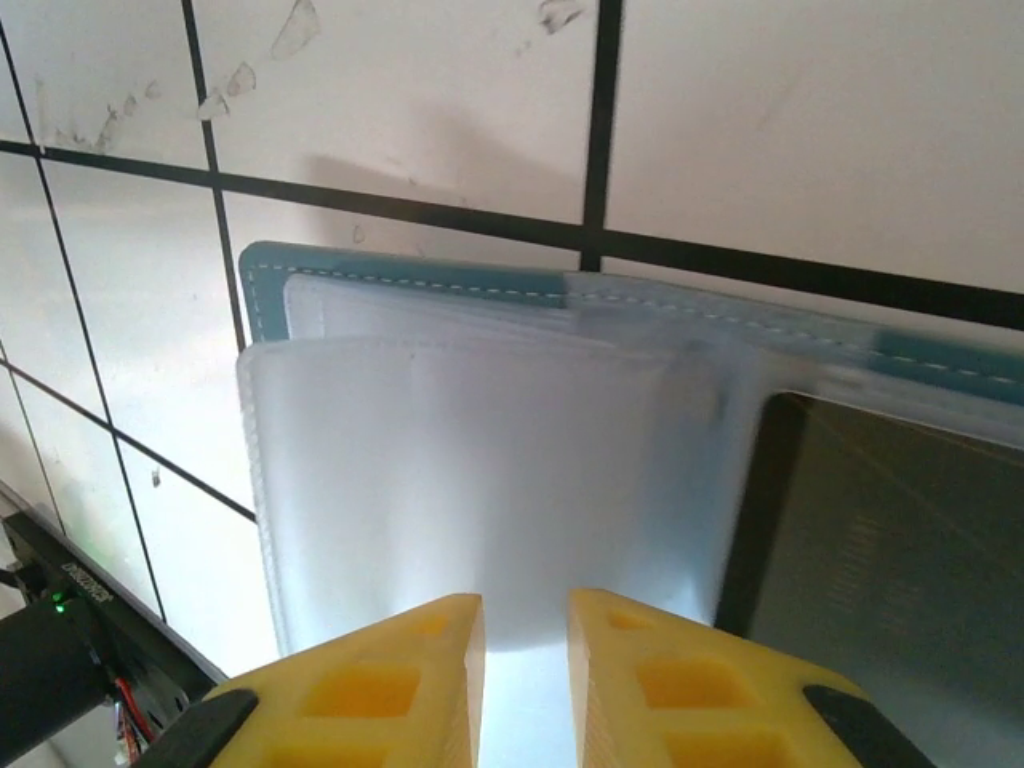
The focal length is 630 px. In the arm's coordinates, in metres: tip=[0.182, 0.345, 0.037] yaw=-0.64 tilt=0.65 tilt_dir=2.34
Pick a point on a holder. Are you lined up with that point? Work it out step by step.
Holder: pixel (400, 304)
Going straight down, the gripper lands at: (544, 605)
Error right in the picture ≈ -0.023 m
Error up in the picture ≈ 0.045 m
Picture right, in the arm's axes = (cos(yaw), sin(yaw)) = (cos(-0.64), sin(-0.64)) = (0.802, -0.597)
Picture up, in the arm's axes = (-sin(yaw), cos(yaw)) = (0.597, 0.802)
Move = error right × picture right + error up × picture up = -0.023 × (0.802, -0.597) + 0.045 × (0.597, 0.802) = (0.008, 0.050) m
New position = tip + move = (0.182, 0.345) + (0.008, 0.050) = (0.190, 0.395) m
Length of the move = √(0.008² + 0.050²) = 0.051 m
Lined up (within 0.02 m)? 0.051 ≥ 0.02, so no
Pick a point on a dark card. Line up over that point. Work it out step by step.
Dark card: pixel (896, 544)
Going straight down, the gripper lands at: (544, 605)
Error right in the picture ≈ 0.042 m
Error up in the picture ≈ 0.020 m
Picture right, in the arm's axes = (cos(yaw), sin(yaw)) = (cos(-0.64), sin(-0.64)) = (0.802, -0.597)
Picture up, in the arm's axes = (-sin(yaw), cos(yaw)) = (0.597, 0.802)
Move = error right × picture right + error up × picture up = 0.042 × (0.802, -0.597) + 0.020 × (0.597, 0.802) = (0.046, -0.009) m
New position = tip + move = (0.182, 0.345) + (0.046, -0.009) = (0.228, 0.336) m
Length of the move = √(0.046² + (-0.009)²) = 0.047 m
Already lined up (within 0.02 m)? 0.047 ≥ 0.02, so no
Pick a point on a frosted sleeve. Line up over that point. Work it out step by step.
Frosted sleeve: pixel (480, 480)
Going straight down, the gripper lands at: (544, 605)
Error right in the picture ≈ -0.011 m
Error up in the picture ≈ 0.019 m
Picture right, in the arm's axes = (cos(yaw), sin(yaw)) = (cos(-0.64), sin(-0.64)) = (0.802, -0.597)
Picture up, in the arm's axes = (-sin(yaw), cos(yaw)) = (0.597, 0.802)
Move = error right × picture right + error up × picture up = -0.011 × (0.802, -0.597) + 0.019 × (0.597, 0.802) = (0.003, 0.022) m
New position = tip + move = (0.182, 0.345) + (0.003, 0.022) = (0.185, 0.367) m
Length of the move = √(0.003² + 0.022²) = 0.022 m
Already lined up (within 0.02 m)? 0.022 ≥ 0.02, so no
